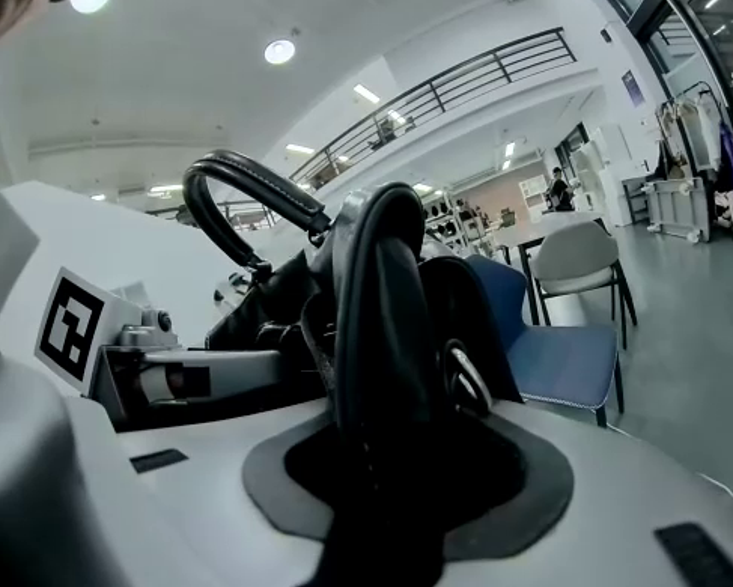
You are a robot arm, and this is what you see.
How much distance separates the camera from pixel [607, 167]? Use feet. 6.5 ft.
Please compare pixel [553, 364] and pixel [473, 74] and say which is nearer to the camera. Pixel [553, 364].
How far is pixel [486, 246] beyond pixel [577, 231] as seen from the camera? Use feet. 11.2 ft.
